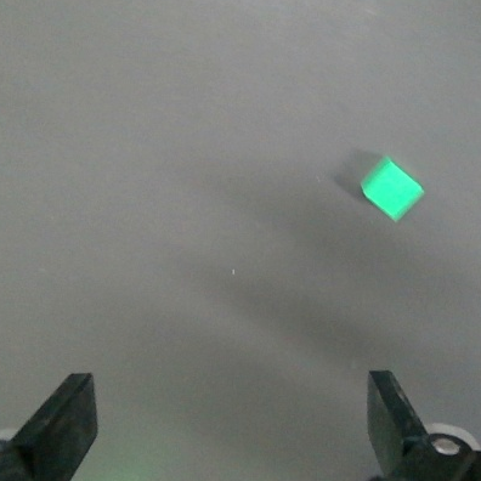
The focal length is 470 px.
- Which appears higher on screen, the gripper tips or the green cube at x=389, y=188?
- the green cube at x=389, y=188
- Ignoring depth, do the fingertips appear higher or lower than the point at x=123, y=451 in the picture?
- higher
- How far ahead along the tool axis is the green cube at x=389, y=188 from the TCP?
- approx. 10.3 inches
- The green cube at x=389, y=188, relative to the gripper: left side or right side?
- right
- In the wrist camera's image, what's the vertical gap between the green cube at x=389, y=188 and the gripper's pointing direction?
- up: 2.8 inches
